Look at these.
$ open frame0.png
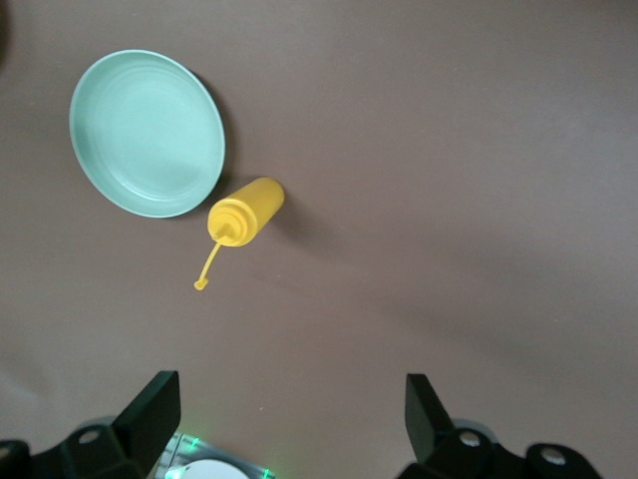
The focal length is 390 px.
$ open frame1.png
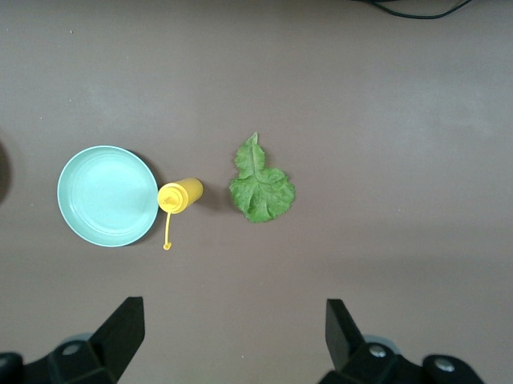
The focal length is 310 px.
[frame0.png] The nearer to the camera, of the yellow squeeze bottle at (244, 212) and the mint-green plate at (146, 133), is the yellow squeeze bottle.
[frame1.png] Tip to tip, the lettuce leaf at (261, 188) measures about 0.14 m.
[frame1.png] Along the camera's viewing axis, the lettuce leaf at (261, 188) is 0.60 m out.
